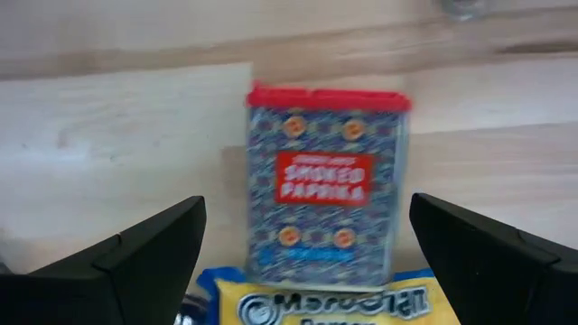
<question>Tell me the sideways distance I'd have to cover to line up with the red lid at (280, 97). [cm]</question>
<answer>Around 1.3 cm to the left.</answer>
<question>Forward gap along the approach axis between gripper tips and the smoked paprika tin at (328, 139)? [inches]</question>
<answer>0.3 in more.</answer>
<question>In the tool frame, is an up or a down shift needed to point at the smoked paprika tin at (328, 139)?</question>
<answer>The gripper should go up.</answer>
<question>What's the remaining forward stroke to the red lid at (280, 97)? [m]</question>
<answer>Around 0.012 m forward.</answer>
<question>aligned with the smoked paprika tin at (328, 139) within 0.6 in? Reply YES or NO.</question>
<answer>NO.</answer>
